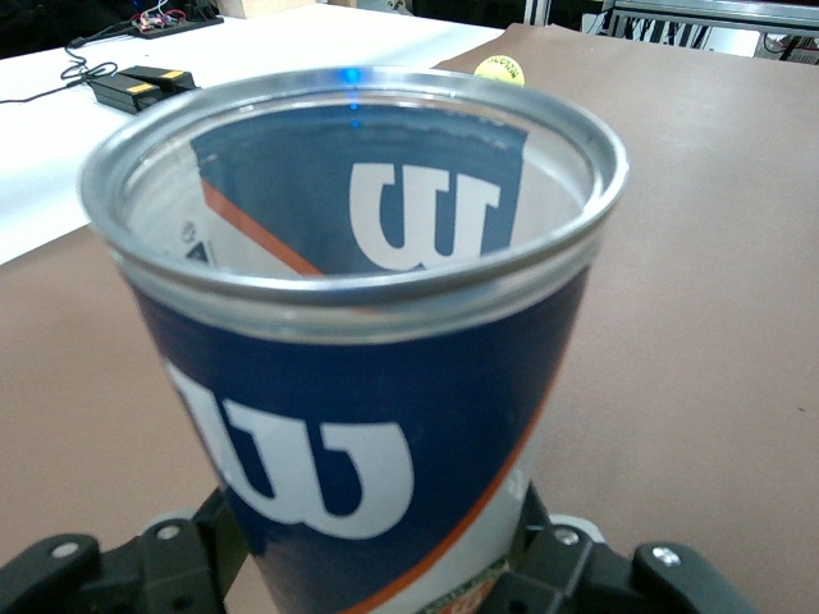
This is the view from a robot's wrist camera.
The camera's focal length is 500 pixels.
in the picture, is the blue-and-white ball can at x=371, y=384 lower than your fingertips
no

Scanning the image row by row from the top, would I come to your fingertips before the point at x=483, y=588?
yes

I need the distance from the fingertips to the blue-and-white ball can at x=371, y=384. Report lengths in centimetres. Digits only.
10.3

